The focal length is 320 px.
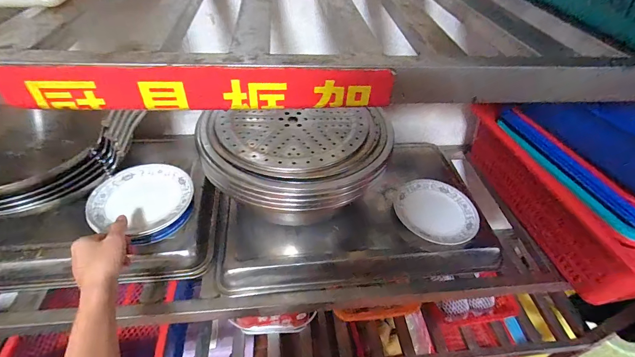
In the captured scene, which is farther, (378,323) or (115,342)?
(378,323)

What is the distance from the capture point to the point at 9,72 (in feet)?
0.835

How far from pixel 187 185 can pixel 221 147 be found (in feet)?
0.414

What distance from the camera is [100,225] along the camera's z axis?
53.9 cm

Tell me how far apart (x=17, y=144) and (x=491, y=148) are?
99.9 centimetres

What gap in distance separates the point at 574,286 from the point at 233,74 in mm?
726

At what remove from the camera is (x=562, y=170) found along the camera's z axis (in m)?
0.635

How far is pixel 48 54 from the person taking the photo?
269 millimetres

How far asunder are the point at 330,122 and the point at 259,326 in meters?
0.587

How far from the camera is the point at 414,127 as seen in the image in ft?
3.017

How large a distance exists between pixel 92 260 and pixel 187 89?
322 mm

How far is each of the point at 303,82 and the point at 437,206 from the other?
0.506m

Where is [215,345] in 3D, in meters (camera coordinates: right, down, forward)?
(-0.354, 0.578, 1.117)

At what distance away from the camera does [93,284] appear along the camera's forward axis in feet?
1.405

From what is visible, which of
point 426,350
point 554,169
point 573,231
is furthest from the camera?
point 426,350

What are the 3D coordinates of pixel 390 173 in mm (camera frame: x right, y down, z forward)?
(176, -13, 771)

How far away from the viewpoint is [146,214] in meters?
0.571

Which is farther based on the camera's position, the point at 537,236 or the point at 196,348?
the point at 196,348

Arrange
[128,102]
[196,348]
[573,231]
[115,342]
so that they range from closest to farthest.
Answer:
[128,102] < [115,342] < [573,231] < [196,348]

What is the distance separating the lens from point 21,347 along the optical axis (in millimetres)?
734

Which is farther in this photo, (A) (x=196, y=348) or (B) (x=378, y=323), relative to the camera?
(B) (x=378, y=323)

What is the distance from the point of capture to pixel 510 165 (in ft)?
2.305

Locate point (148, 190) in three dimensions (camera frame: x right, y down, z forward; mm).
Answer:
(-315, 23, 600)
